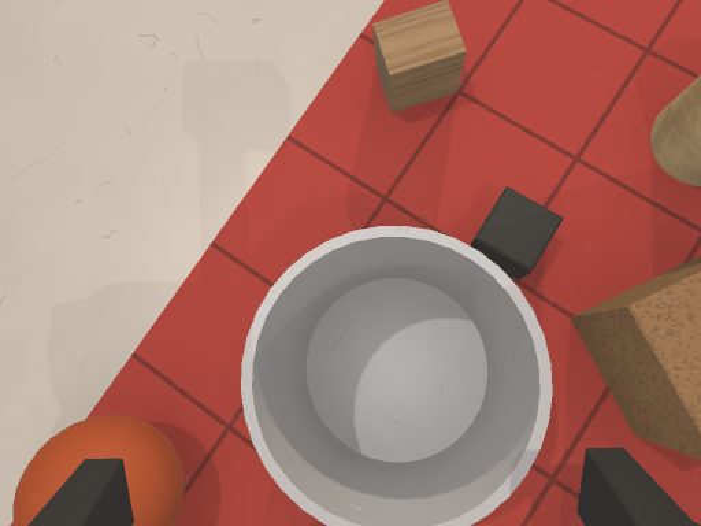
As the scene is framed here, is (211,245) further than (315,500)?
Yes

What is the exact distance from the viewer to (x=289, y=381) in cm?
18.7

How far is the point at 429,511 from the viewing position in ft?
0.469

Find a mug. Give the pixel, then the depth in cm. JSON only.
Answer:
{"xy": [396, 381], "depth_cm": 21.7}

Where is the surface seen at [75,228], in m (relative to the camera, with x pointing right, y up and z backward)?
(-0.127, 0.016, -0.246)

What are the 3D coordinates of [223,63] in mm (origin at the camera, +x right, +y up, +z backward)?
(-60, 94, -253)

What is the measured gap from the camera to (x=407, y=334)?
220 mm

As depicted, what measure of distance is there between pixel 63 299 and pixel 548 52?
0.244 m

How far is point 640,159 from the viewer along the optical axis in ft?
0.745

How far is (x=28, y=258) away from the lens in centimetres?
24.6

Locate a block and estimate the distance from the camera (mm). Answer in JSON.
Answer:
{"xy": [516, 233], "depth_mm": 202}

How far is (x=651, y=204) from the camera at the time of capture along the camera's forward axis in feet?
0.734

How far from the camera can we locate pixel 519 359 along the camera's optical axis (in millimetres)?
155

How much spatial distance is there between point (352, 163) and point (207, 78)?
8.2 cm

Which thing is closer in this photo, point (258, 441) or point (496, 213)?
point (258, 441)

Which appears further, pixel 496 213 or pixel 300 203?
pixel 300 203

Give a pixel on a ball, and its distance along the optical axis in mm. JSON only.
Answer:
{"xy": [107, 440], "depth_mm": 184}

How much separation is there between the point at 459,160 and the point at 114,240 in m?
0.160

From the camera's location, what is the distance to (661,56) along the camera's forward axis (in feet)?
0.766

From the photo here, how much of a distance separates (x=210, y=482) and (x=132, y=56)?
20.0 cm
